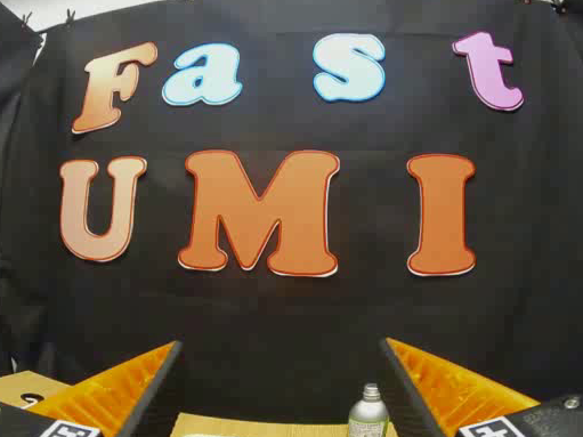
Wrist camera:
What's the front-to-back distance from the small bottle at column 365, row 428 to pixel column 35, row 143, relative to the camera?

Looks like 59.8cm.

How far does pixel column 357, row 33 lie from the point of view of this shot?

96.0cm, roughly.

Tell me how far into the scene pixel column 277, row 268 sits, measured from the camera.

It's about 84.2cm away.

